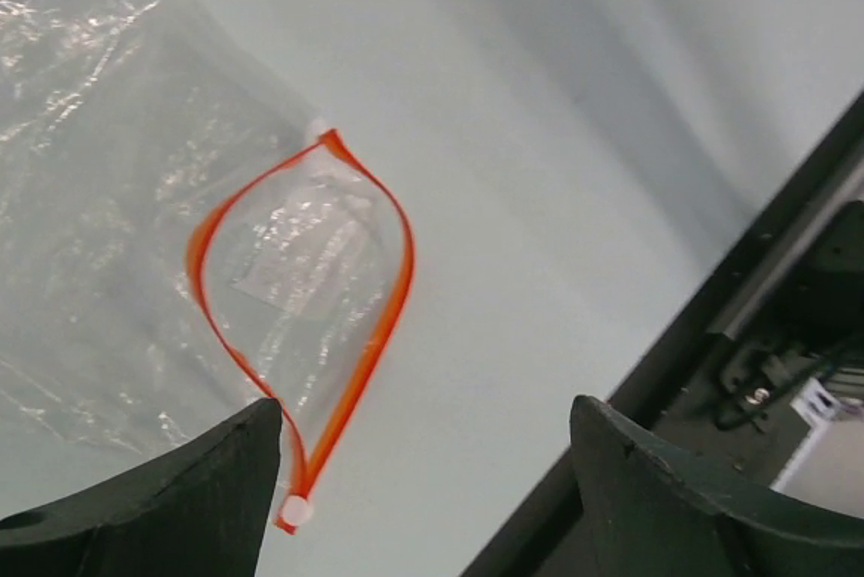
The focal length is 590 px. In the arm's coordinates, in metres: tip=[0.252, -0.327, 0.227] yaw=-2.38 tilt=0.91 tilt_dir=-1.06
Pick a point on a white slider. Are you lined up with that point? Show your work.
White slider: at (295, 510)
Going straight down, the gripper lands at: (319, 360)
Gap right in the picture ≈ -0.016 m
Gap up in the picture ≈ -0.089 m
Picture right, in the arm's axes = (cos(yaw), sin(yaw)) = (cos(-2.38), sin(-2.38)) = (-0.724, -0.690)
Picture up, in the arm's axes = (-sin(yaw), cos(yaw)) = (0.690, -0.724)
Move = gap right × picture right + gap up × picture up = -0.016 × (-0.724, -0.690) + (-0.089) × (0.690, -0.724) = (-0.050, 0.075) m
New position = tip + move = (0.252, -0.327) + (-0.050, 0.075) = (0.202, -0.252) m
Length of the move = √((-0.050)² + 0.075²) = 0.090 m
Lined up (within 0.02 m)? 0.090 ≥ 0.02, so no
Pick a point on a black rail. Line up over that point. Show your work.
Black rail: at (652, 382)
Going straight down, the gripper lands at: (319, 360)
Gap right in the picture ≈ 0.242 m
Gap up in the picture ≈ -0.023 m
Picture right, in the arm's axes = (cos(yaw), sin(yaw)) = (cos(-2.38), sin(-2.38)) = (-0.724, -0.690)
Picture up, in the arm's axes = (-sin(yaw), cos(yaw)) = (0.690, -0.724)
Move = gap right × picture right + gap up × picture up = 0.242 × (-0.724, -0.690) + (-0.023) × (0.690, -0.724) = (-0.191, -0.150) m
New position = tip + move = (0.252, -0.327) + (-0.191, -0.150) = (0.061, -0.477) m
Length of the move = √((-0.191)² + (-0.150)²) = 0.243 m
Lined up to begin with (within 0.02 m)? 0.243 ≥ 0.02, so no
